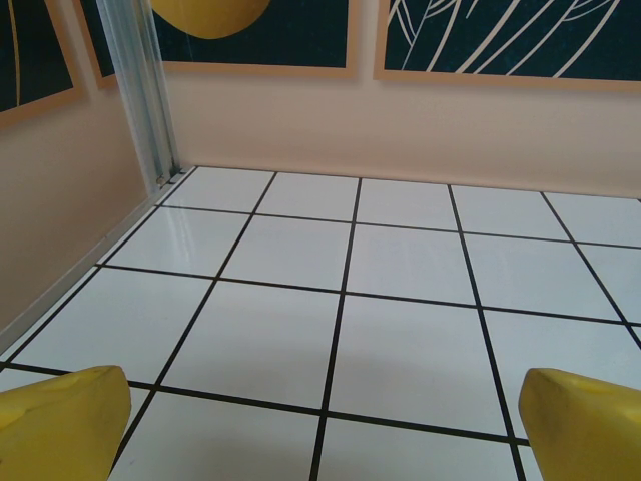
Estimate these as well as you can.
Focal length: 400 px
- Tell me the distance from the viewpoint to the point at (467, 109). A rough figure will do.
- 439 millimetres
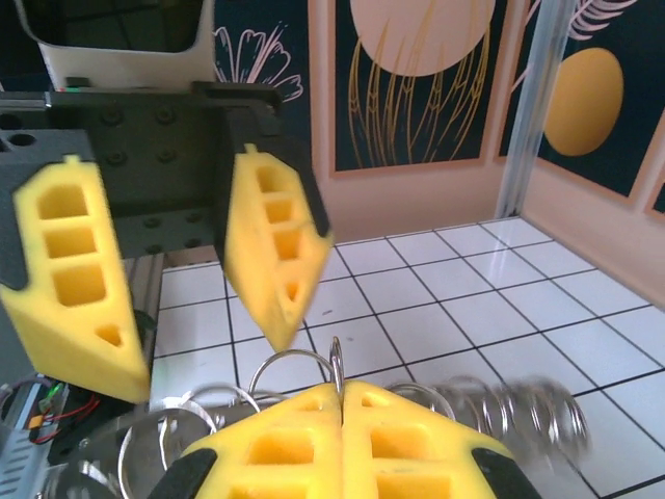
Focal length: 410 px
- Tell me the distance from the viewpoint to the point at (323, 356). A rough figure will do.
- 517 millimetres
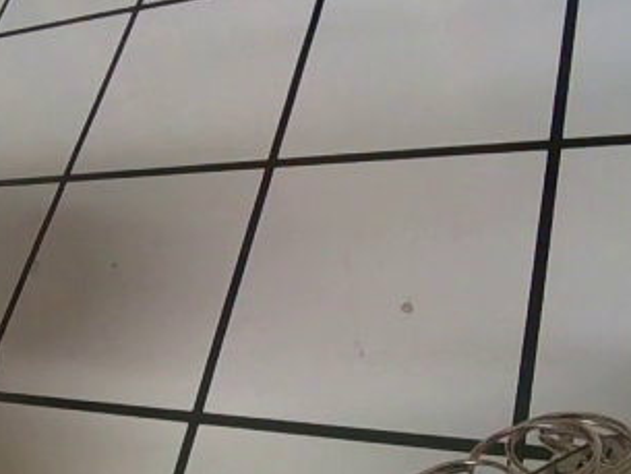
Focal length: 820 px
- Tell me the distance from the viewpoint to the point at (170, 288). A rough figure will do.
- 289 millimetres
